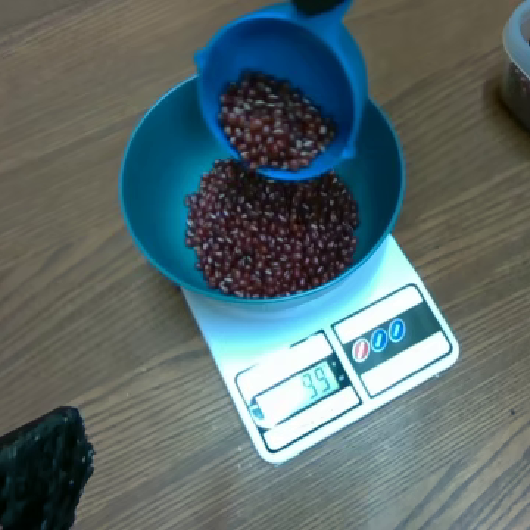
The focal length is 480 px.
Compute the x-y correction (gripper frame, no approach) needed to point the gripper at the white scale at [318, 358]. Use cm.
Left by 0.2 centimeters / down by 12.7 centimeters
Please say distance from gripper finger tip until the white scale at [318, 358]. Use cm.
23.1 centimeters
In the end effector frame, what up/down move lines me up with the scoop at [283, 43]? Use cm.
Up by 6.7 centimeters
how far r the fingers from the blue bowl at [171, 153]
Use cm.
27.4 centimeters
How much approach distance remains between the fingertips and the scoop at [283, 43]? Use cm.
20.9 centimeters
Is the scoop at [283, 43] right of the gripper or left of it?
Left
